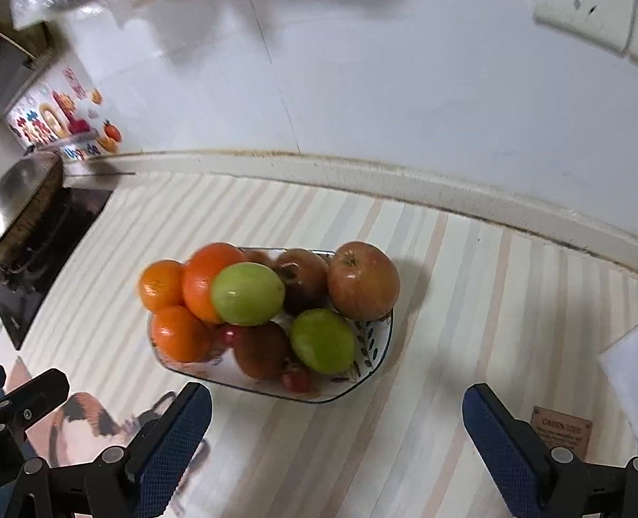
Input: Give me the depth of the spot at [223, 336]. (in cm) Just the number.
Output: 31.7
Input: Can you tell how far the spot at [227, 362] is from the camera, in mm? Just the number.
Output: 318
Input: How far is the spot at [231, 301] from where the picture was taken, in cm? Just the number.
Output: 25.6
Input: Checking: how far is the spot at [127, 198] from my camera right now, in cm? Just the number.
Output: 57.4
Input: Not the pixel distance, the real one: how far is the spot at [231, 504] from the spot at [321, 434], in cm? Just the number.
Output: 11.7
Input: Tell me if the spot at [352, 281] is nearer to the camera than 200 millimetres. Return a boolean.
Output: false
